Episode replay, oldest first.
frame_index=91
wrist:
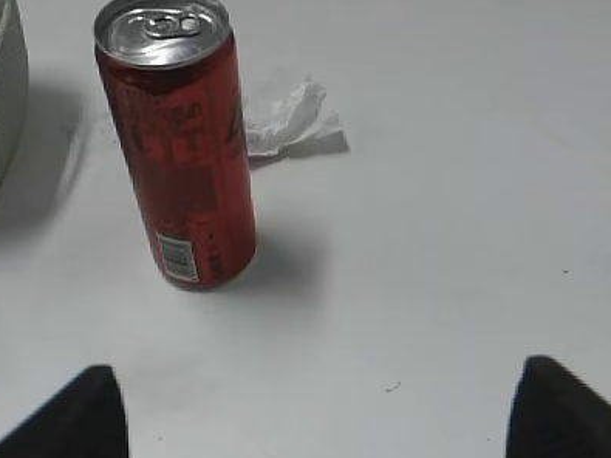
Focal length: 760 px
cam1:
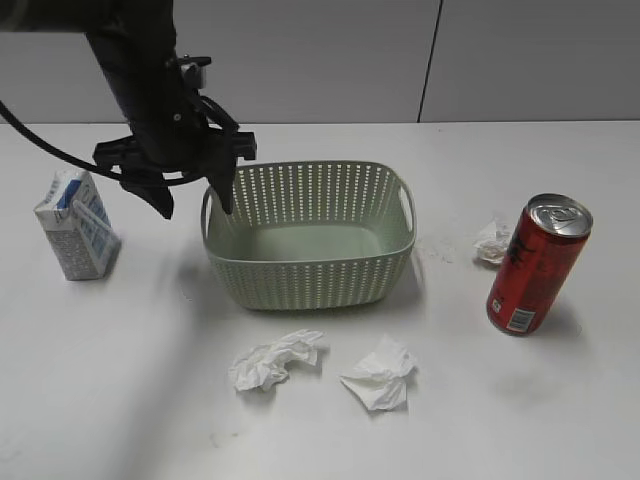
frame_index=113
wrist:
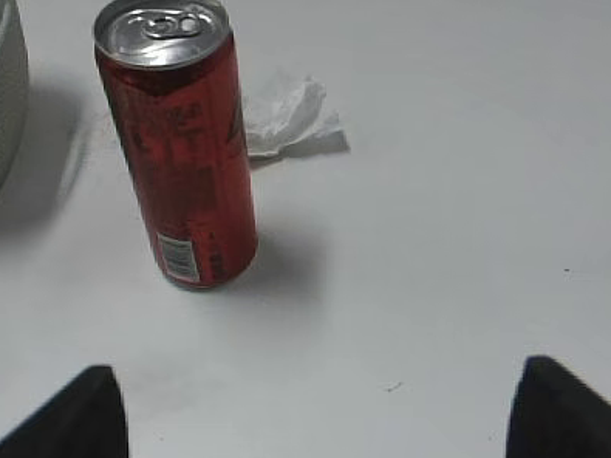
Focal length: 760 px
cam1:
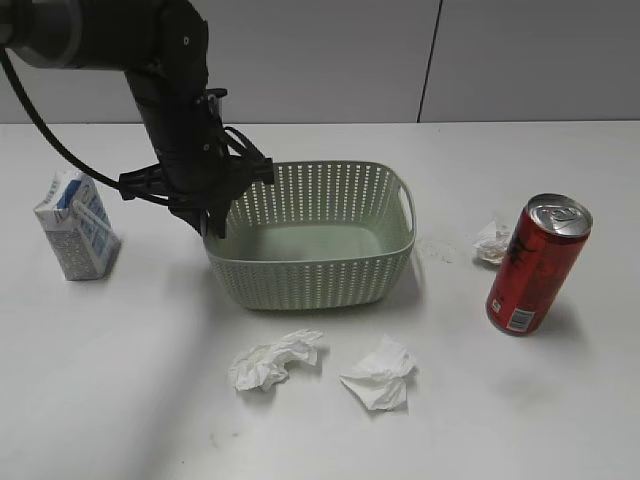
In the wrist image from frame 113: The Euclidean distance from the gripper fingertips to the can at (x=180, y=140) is 22 centimeters.
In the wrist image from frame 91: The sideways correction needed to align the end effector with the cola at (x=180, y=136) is 5 centimeters left.
